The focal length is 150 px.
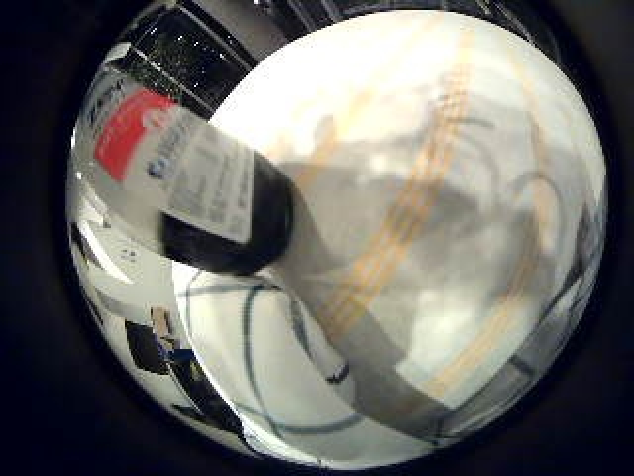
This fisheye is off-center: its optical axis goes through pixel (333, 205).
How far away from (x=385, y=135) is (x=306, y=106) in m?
0.095

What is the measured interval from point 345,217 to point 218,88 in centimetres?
426.6

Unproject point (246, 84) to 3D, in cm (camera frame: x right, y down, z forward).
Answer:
(-38.0, -45.8, 46.2)

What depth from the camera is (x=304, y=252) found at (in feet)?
0.247

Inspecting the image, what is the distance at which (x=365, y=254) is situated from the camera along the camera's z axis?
0.207ft

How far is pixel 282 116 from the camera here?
14.7 cm

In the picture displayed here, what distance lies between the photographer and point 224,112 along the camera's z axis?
41.5cm

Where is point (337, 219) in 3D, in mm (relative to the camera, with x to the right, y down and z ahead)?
(0, 12, 75)

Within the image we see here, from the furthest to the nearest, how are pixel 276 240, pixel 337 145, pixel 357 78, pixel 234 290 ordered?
pixel 357 78, pixel 337 145, pixel 276 240, pixel 234 290

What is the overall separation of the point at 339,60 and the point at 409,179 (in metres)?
0.199

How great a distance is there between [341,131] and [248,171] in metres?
0.065

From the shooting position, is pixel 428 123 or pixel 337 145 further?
pixel 337 145

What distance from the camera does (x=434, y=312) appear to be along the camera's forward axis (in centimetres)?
4.2

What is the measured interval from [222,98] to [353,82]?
4227 millimetres

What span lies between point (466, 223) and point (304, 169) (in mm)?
95

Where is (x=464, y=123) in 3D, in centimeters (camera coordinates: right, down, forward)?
(7.2, -4.1, 6.4)

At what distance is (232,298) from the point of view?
1.65 inches

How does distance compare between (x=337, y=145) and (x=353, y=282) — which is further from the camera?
(x=337, y=145)

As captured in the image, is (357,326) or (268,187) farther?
(268,187)

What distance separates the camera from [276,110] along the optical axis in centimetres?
16.3

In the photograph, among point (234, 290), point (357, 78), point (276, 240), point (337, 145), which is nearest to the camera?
point (234, 290)

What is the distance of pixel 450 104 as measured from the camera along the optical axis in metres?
0.071

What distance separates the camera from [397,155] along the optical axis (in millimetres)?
74
